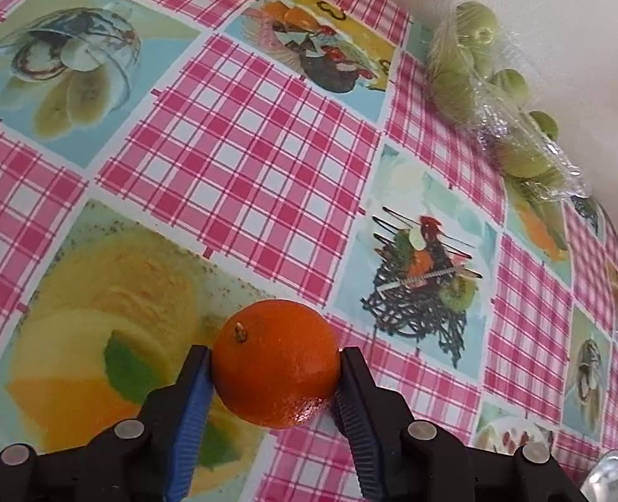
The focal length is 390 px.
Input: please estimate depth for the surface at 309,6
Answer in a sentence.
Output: The surface at 309,6 lies at roughly 266 millimetres from the camera.
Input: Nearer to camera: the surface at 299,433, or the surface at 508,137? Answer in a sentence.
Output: From the camera's viewpoint, the closer of the surface at 299,433 and the surface at 508,137 is the surface at 299,433.
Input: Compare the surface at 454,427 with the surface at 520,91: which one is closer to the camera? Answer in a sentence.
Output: In the comparison between the surface at 454,427 and the surface at 520,91, the closer to the camera is the surface at 454,427.
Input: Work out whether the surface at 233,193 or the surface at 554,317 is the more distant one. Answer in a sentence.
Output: Of the surface at 233,193 and the surface at 554,317, the one farther from the camera is the surface at 554,317.
